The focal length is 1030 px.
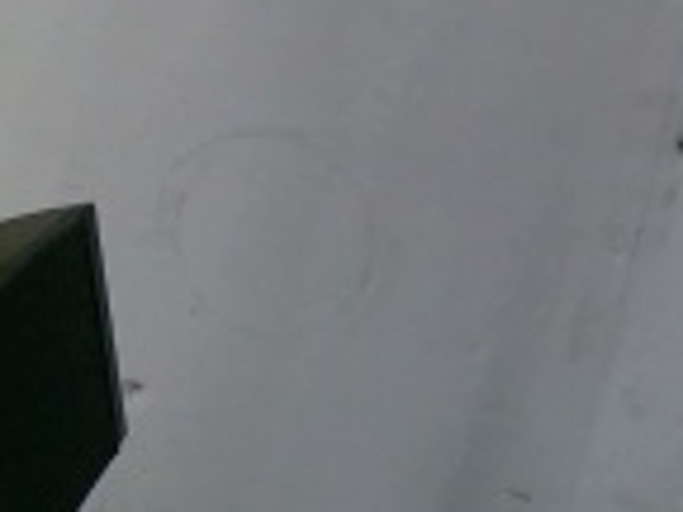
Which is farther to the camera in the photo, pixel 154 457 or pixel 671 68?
pixel 154 457

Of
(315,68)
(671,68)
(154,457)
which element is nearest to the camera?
(671,68)

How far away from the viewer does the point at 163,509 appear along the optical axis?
0.275 m

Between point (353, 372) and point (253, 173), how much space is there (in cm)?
5.5

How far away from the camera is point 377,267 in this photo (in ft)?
0.832

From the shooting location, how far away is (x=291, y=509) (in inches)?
10.49

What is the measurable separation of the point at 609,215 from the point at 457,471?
0.073m

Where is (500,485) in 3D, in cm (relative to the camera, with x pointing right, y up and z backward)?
(4.0, -5.6, -25.2)

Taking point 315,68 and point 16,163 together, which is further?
point 16,163

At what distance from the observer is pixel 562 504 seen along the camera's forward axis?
249mm

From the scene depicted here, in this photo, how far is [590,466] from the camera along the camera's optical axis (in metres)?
0.246

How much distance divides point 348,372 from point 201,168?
0.203 ft

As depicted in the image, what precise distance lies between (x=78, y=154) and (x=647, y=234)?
14.2cm

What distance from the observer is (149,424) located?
0.273 m

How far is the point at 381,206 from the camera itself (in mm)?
251

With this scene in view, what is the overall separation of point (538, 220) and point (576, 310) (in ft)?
0.077

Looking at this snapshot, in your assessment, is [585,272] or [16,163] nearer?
[585,272]

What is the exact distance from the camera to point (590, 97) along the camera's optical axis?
0.772 ft

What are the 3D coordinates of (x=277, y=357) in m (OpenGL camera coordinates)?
(-0.015, -0.025, -0.263)

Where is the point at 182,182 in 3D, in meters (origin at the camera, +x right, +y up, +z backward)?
(-0.038, 0.018, -0.264)

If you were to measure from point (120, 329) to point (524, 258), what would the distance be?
0.103m

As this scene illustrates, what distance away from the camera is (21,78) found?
0.271 meters

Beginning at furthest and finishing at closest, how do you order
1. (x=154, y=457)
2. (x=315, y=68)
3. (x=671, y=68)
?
(x=154, y=457) > (x=315, y=68) > (x=671, y=68)
